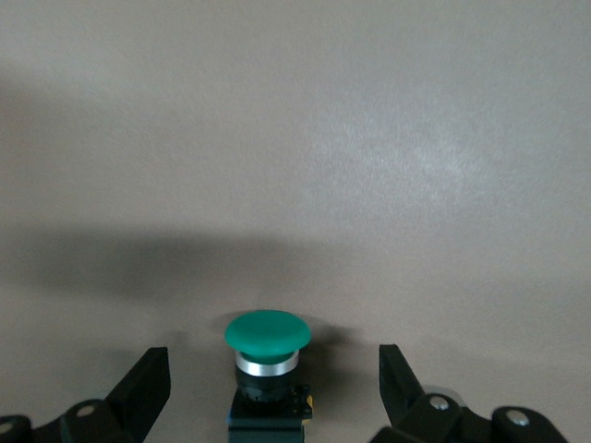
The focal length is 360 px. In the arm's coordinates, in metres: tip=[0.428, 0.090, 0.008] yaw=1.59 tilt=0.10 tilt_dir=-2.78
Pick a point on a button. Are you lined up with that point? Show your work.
Button: at (268, 337)
Spot straight below the gripper: (274, 352)
Error right in the image ≈ -0.001 m
Error up in the image ≈ 0.011 m
Image right, in the arm's axes = (cos(yaw), sin(yaw)) = (cos(1.59), sin(1.59)) = (-0.019, 1.000)
Image up, in the arm's axes = (-sin(yaw), cos(yaw)) = (-1.000, -0.019)
Move = error right × image right + error up × image up = -0.001 × (-0.019, 1.000) + 0.011 × (-1.000, -0.019) = (-0.011, -0.001) m
New position = tip + move = (0.428, 0.090) + (-0.011, -0.001) = (0.417, 0.089) m
Length of the move = √((-0.011)² + (-0.001)²) = 0.011 m
Lined up (within 0.02 m)? 0.011 < 0.02, so yes
